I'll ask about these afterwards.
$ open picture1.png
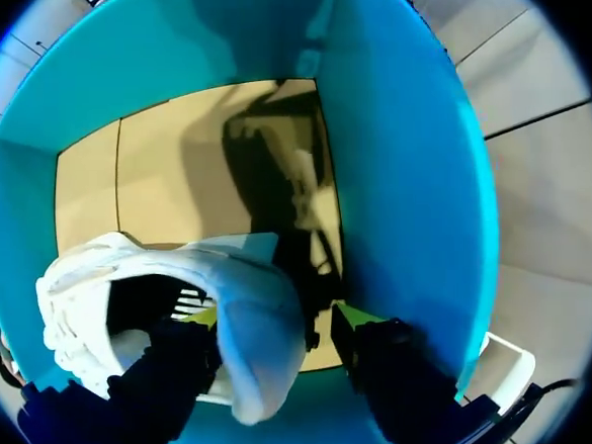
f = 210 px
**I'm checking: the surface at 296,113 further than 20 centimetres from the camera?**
No

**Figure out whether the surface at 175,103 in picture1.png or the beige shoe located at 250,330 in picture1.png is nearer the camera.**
The beige shoe located at 250,330 in picture1.png

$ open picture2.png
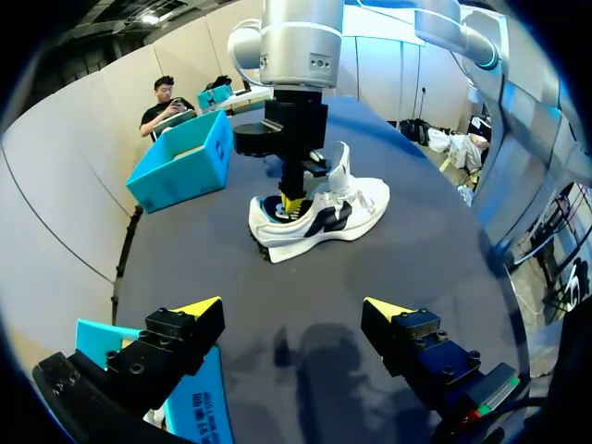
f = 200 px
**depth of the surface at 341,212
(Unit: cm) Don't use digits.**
Thirty-three centimetres

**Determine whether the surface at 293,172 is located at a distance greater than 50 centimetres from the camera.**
No

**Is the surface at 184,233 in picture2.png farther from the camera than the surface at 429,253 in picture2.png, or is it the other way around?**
The surface at 184,233 in picture2.png

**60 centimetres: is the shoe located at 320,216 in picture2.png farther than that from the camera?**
No

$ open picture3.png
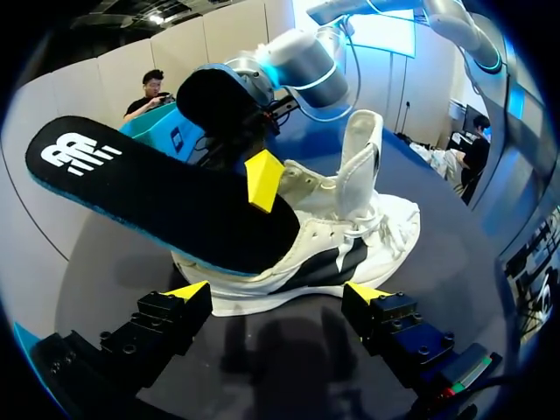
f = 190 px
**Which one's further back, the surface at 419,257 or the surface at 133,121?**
The surface at 133,121

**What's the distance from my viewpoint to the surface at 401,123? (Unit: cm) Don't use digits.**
One hundred eighty-four centimetres

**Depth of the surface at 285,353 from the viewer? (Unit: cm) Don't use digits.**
Fifteen centimetres

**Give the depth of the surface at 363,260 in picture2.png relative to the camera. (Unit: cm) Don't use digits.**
Thirty-four centimetres

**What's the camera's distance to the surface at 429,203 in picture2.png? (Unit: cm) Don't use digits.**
Thirty-nine centimetres

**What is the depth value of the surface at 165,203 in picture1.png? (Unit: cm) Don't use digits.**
Sixteen centimetres

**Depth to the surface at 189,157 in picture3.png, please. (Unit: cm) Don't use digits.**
Forty-four centimetres

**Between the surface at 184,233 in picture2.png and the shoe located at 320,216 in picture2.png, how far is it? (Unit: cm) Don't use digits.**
Thirty-five centimetres

